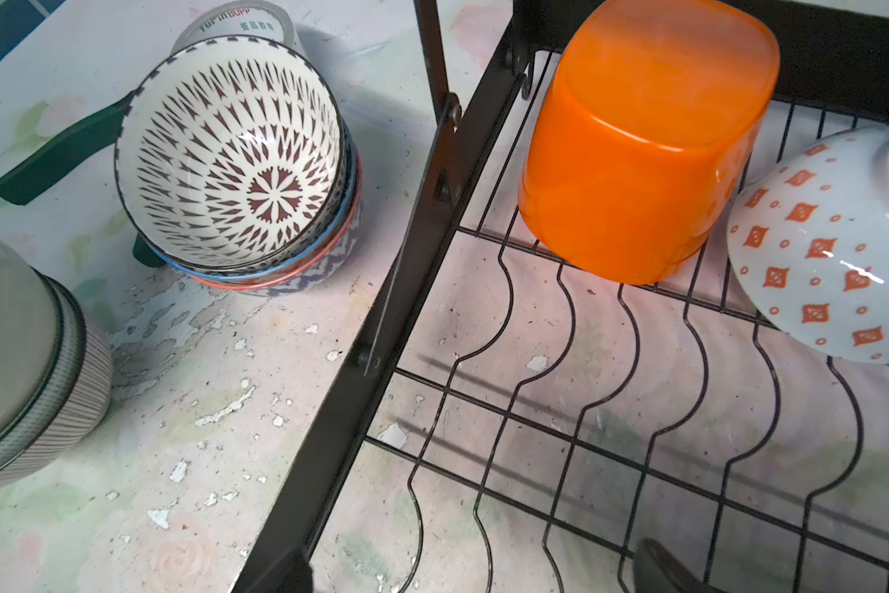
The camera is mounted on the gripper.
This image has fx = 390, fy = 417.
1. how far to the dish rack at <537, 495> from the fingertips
125 millimetres.
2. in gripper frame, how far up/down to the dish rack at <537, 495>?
77 millimetres down.
